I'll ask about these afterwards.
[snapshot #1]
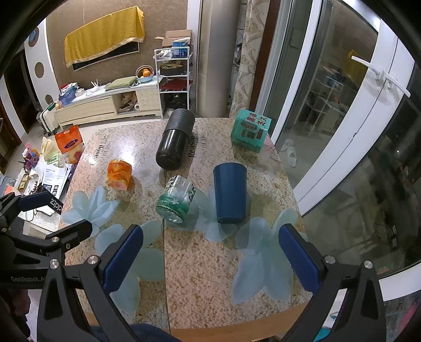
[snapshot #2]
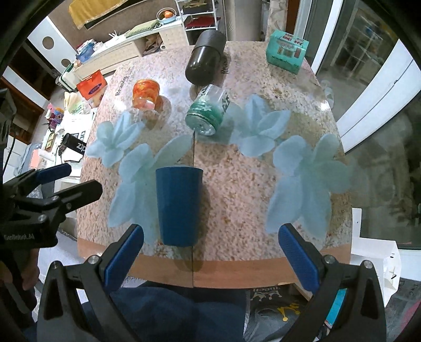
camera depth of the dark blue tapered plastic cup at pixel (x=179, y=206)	9 inches
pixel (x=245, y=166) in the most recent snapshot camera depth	11 inches
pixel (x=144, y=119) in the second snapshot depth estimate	13 inches
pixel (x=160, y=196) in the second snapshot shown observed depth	9 inches
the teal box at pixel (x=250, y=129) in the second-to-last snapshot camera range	16 inches
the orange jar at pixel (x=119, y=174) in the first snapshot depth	13 inches
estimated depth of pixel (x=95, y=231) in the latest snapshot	12 inches
